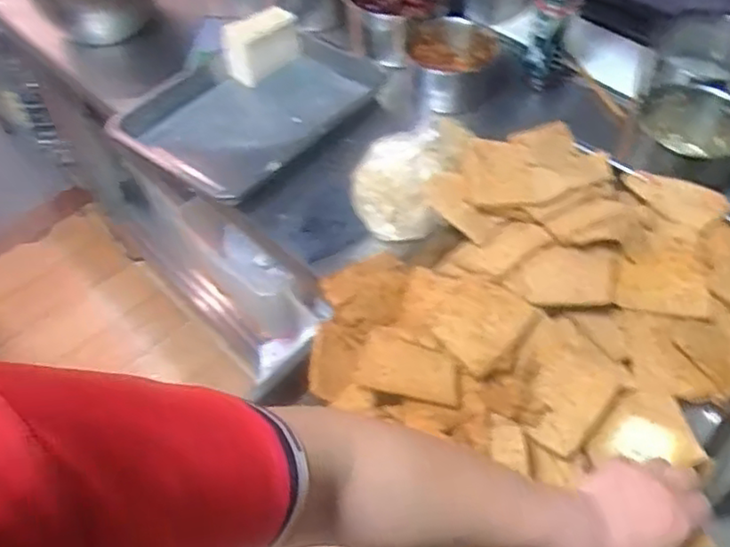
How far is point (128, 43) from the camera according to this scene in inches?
51.79

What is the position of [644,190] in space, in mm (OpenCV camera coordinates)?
(353, -105, 862)

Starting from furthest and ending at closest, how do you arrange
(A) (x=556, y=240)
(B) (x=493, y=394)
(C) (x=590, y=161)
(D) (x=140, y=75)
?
(D) (x=140, y=75) > (C) (x=590, y=161) > (A) (x=556, y=240) > (B) (x=493, y=394)

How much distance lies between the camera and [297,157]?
111.6cm

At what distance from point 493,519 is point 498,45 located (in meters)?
0.914

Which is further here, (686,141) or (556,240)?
(686,141)

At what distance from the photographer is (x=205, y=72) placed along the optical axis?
1267mm

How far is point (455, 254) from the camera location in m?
0.843

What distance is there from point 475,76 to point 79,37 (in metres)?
0.760

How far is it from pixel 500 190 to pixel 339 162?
0.329 meters

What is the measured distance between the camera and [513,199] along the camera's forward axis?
0.839m

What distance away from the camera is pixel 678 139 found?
3.490 ft

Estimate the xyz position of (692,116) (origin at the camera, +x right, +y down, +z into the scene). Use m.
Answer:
(0.499, -0.239, 1.040)

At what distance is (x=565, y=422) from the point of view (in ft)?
2.226

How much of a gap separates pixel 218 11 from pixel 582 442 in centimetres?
117.3

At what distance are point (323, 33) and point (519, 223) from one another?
2.297ft

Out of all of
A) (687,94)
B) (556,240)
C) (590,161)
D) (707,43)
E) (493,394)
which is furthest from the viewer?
(707,43)

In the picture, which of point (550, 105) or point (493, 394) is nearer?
point (493, 394)

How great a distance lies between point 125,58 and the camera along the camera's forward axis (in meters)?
1.324

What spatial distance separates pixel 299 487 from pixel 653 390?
475mm

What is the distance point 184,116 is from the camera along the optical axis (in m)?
1.208

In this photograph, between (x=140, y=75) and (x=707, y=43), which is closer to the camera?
(x=707, y=43)

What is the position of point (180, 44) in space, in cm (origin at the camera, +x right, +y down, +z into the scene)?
(-34.3, -42.7, 128.0)
